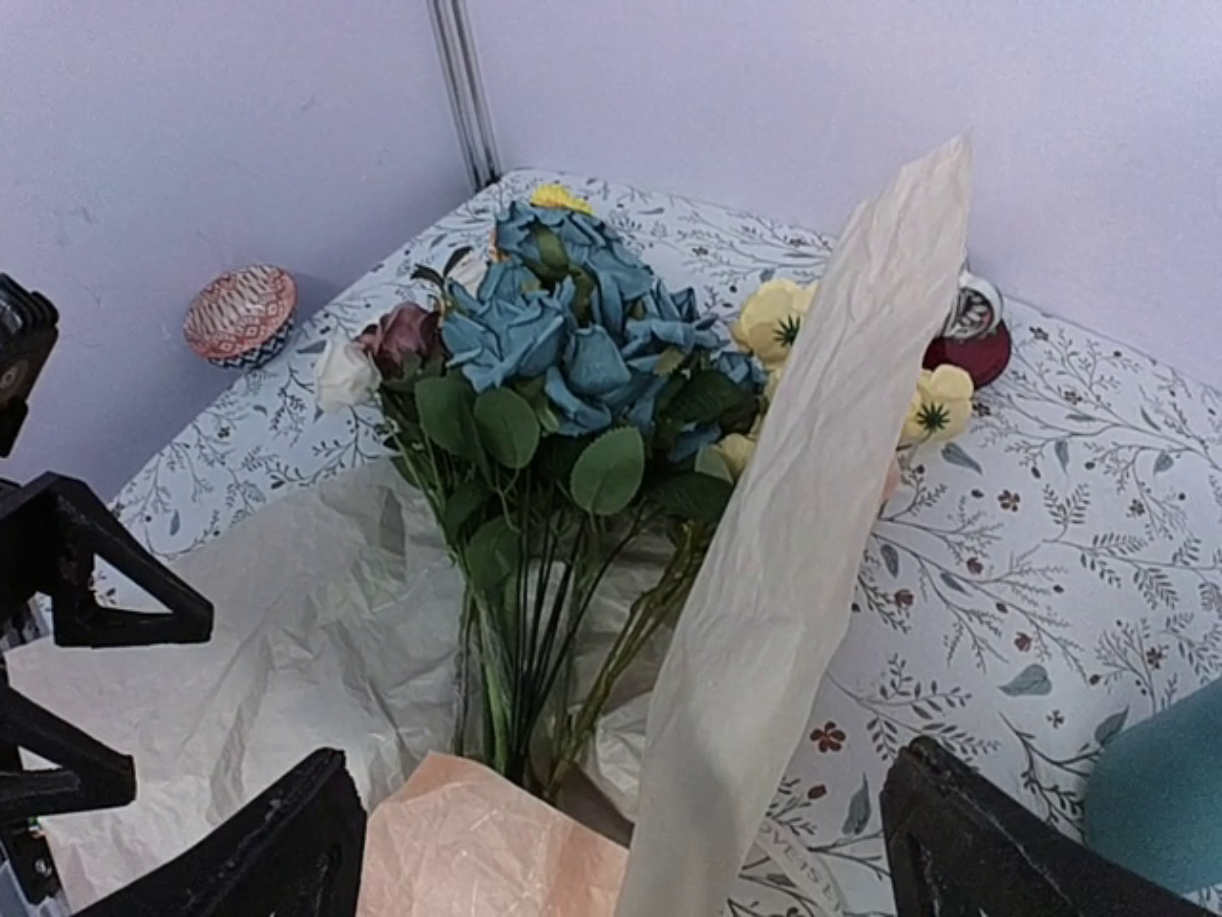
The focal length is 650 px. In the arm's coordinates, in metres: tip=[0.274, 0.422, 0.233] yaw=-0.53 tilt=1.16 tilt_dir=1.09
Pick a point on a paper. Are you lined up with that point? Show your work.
Paper: pixel (461, 845)
Where the gripper would land, going straight down: (678, 875)
Gap right in the image ~ -0.088 m
Gap up in the image ~ 0.009 m
Image right, in the arm's axes = (cos(yaw), sin(yaw)) = (cos(-0.53), sin(-0.53)) = (0.863, -0.506)
Image up, in the arm's axes = (-sin(yaw), cos(yaw)) = (0.506, 0.863)
Move = gap right * image right + gap up * image up = -0.088 * (0.863, -0.506) + 0.009 * (0.506, 0.863) = (-0.071, 0.052) m
New position = tip + move = (0.274, 0.422) + (-0.071, 0.052) = (0.203, 0.474) m
Distance to move = sqrt((-0.071)**2 + 0.052**2) = 0.088 m
Lined up (within 0.02 m)? 0.088 >= 0.02, so no
